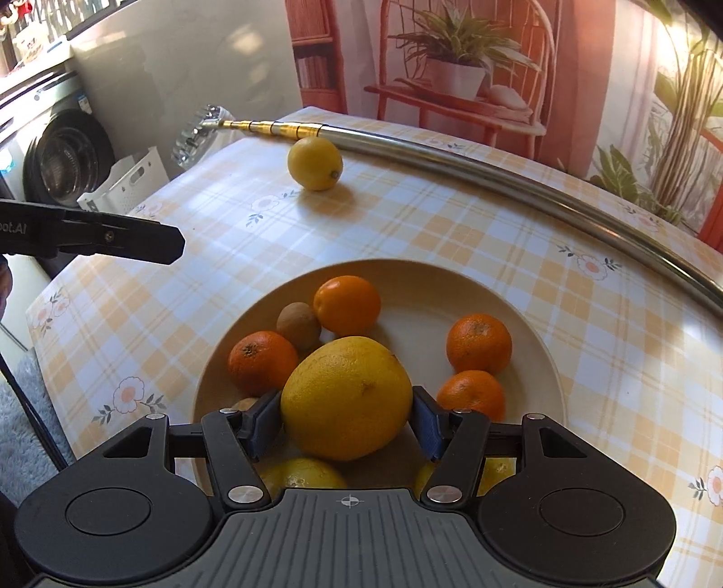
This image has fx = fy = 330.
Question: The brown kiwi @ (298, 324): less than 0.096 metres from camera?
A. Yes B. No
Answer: B.

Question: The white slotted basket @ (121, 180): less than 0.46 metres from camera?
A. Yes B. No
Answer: B.

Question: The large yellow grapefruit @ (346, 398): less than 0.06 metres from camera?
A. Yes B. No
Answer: B.

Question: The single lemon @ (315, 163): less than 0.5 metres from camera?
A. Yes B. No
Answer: A.

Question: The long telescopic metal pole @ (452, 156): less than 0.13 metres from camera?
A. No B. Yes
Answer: A.

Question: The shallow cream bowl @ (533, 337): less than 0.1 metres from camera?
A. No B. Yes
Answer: A.

